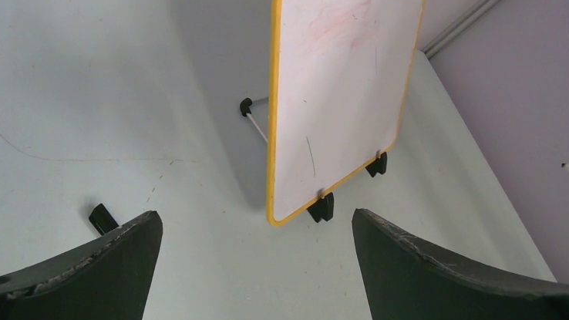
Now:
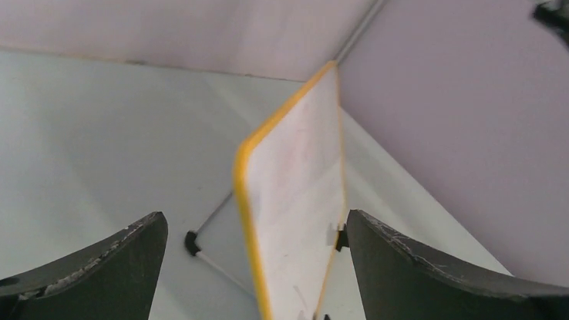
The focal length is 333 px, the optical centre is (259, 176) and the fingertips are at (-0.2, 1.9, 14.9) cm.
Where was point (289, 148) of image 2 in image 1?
[335, 20]
